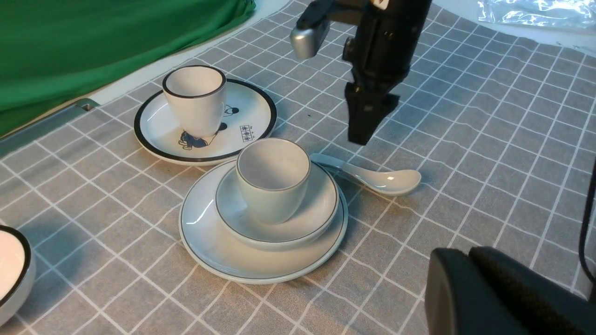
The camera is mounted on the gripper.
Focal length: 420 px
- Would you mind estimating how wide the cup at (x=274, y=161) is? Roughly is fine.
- approx. 7 cm
